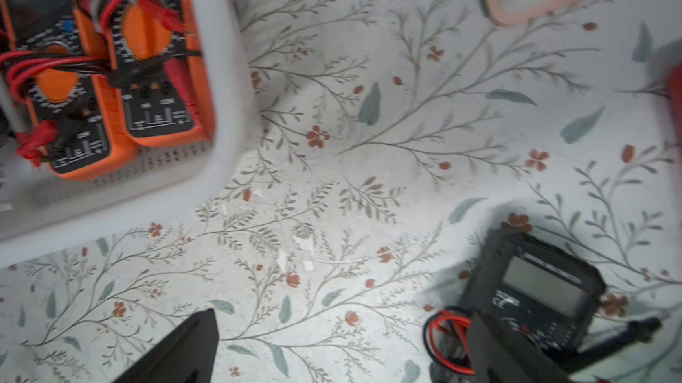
Operator: To place a cup beside the multimeter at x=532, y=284 on the side away from the orange meter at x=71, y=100, should it go left or right of the multimeter in the image?
Robot: Right.
Operator: Reading the scene left to right like a line of text, which comes first, the multimeter or the orange meter?
Robot: The orange meter.
Operator: If the items were listed from top to bottom as they appear in the image, would the orange meter come before the multimeter?
Robot: Yes.
